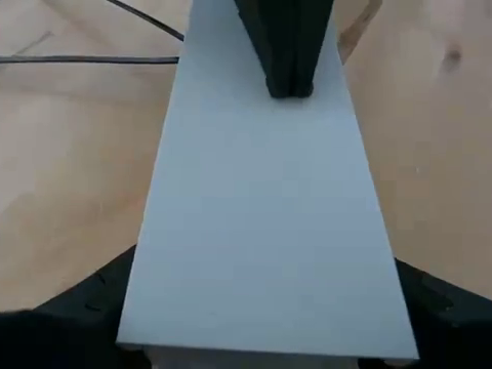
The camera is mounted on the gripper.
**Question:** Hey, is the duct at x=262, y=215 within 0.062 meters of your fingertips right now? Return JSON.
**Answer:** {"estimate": true}

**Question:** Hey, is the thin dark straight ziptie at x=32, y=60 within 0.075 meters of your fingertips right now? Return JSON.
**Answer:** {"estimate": false}

